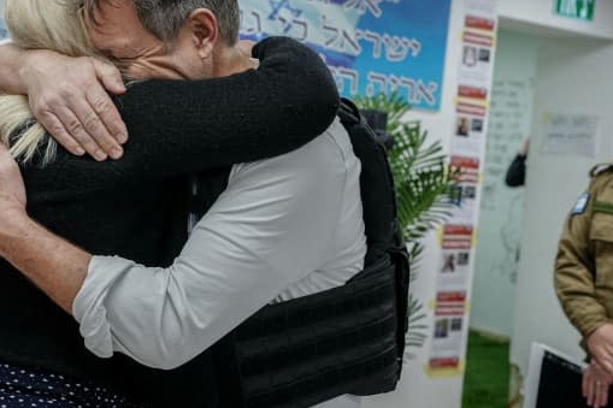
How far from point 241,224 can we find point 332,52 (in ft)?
9.58

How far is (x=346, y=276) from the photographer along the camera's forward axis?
141 centimetres

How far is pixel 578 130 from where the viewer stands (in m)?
5.59

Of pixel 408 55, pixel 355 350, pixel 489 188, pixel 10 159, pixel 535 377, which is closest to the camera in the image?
pixel 10 159

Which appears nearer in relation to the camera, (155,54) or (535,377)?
(155,54)

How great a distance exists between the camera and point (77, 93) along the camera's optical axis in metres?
1.14

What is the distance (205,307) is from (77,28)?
1.45 feet

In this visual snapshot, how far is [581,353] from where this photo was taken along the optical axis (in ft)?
17.6

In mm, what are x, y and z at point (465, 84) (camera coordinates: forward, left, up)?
(4545, -792, 595)

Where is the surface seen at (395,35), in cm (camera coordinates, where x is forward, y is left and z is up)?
(422, -41, 78)

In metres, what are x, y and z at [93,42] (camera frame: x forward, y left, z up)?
(1.26, 0.30, 0.23)

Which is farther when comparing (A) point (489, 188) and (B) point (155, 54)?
(A) point (489, 188)

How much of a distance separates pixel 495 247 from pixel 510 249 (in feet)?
0.38

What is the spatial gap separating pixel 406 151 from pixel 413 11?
27.3 inches

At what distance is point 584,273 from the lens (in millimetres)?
3274

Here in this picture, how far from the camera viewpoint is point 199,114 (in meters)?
1.14

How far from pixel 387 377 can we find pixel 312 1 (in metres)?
2.64

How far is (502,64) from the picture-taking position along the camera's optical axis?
712cm

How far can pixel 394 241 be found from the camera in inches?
61.4

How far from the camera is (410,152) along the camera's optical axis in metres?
4.22

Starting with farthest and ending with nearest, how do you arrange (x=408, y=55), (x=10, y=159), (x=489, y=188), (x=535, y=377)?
1. (x=489, y=188)
2. (x=408, y=55)
3. (x=535, y=377)
4. (x=10, y=159)

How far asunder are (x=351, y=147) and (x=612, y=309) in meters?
2.09

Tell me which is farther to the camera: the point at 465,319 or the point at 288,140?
the point at 465,319
